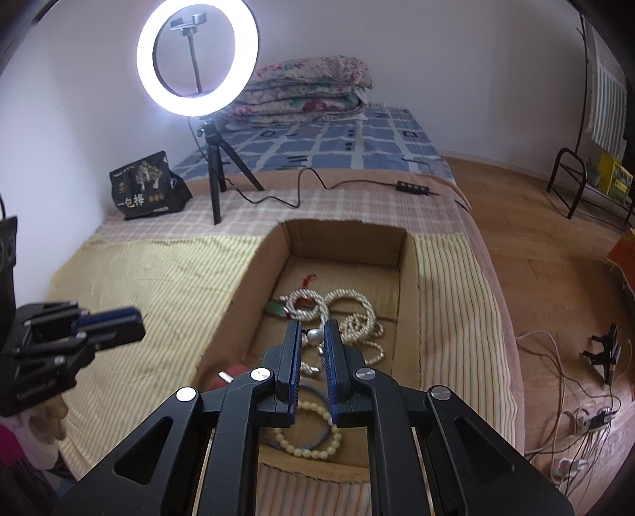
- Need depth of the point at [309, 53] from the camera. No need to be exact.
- Somewhere near 1.04 m.
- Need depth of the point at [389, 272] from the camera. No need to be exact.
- Somewhere near 0.30 m.
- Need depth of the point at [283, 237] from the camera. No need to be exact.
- Somewhere near 0.32 m.
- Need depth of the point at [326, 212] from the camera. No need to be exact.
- Somewhere near 0.43 m.
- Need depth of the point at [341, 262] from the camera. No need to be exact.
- Somewhere near 0.32 m.
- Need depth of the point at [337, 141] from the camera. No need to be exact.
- Somewhere near 0.76 m.
